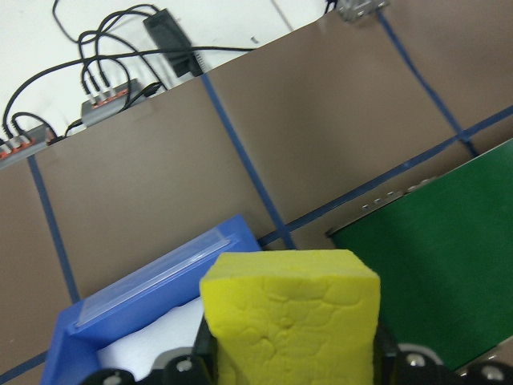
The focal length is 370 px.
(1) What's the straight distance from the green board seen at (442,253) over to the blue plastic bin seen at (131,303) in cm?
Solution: About 29 cm.
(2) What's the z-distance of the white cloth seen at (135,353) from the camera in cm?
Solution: About 37 cm.
